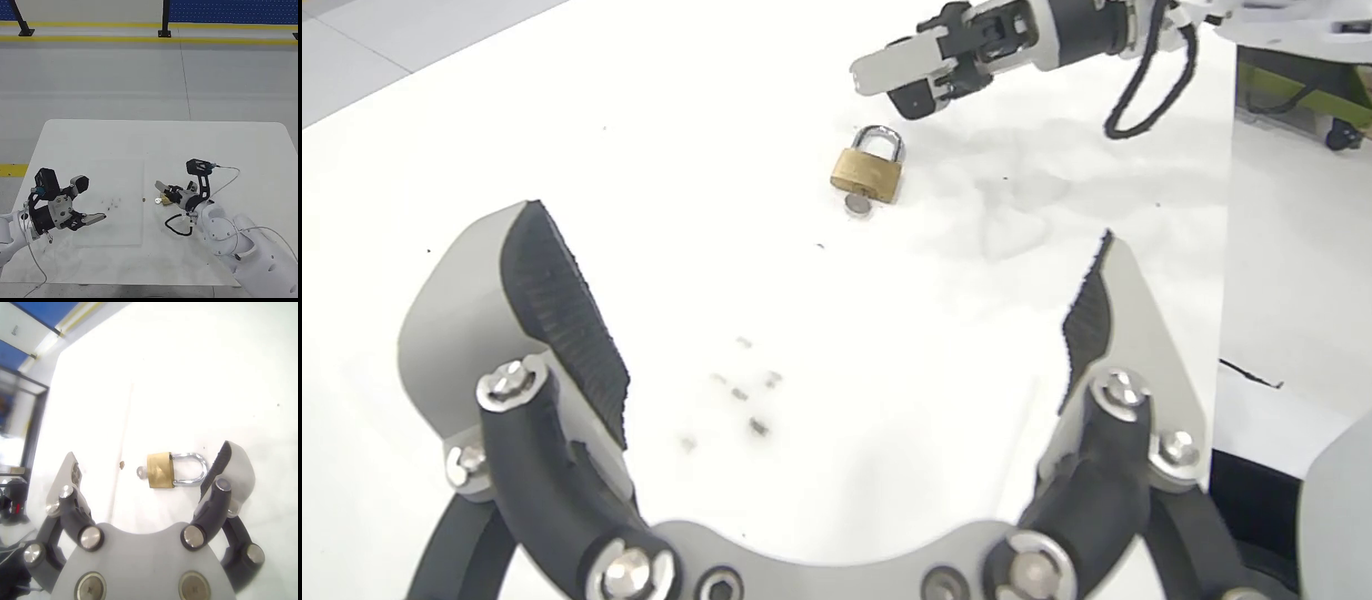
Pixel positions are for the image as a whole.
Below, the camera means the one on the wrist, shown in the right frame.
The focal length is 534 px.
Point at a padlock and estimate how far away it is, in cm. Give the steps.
Pixel: (867, 166)
Edge pixels: (843, 150), (901, 175)
Size in the image = sqrt((901 - 843)^2 + (175 - 150)^2) = 63 px
Physical size ≈ 4.2 cm
Depth = focal length * physical size / size in the image = 534 * 4.2 / 63 = 35.6 cm
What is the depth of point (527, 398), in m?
0.072
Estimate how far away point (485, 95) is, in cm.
39.0
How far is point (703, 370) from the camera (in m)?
0.266
